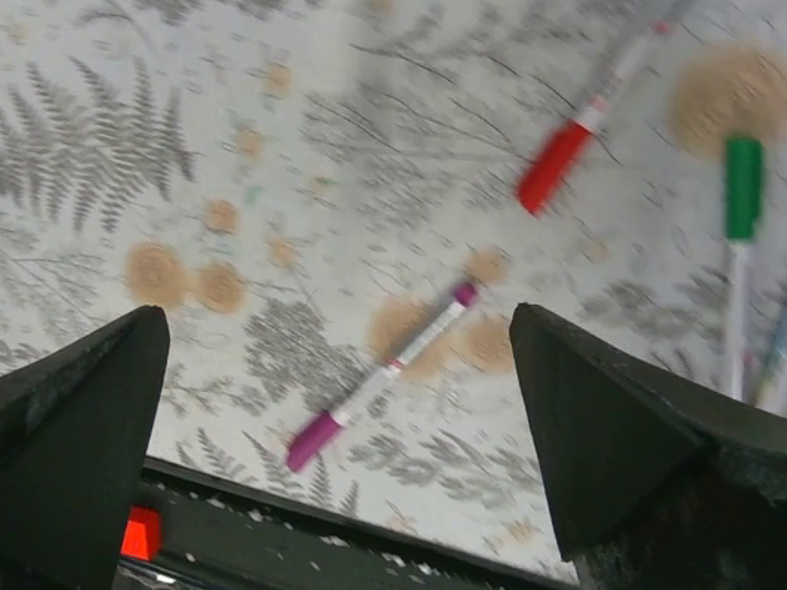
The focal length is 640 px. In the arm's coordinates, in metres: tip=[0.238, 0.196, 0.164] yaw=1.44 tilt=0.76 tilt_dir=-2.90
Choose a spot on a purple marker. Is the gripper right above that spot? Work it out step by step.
Purple marker: pixel (346, 413)
Spot straight below the gripper: (456, 222)
Offset right in the picture ≈ -0.052 m
Offset up in the picture ≈ -0.101 m
Picture right, in the arm's axes = (cos(yaw), sin(yaw)) = (cos(1.44), sin(1.44)) = (0.130, 0.991)
Picture up, in the arm's axes = (-sin(yaw), cos(yaw)) = (-0.991, 0.130)
Move = offset right * picture right + offset up * picture up = -0.052 * (0.130, 0.991) + (-0.101) * (-0.991, 0.130) = (0.093, -0.065) m
Goal = tip + move = (0.238, 0.196) + (0.093, -0.065) = (0.331, 0.131) m
Distance to move = sqrt(0.093^2 + (-0.065)^2) = 0.113 m
Lined up (within 0.02 m)? 0.113 >= 0.02, so no
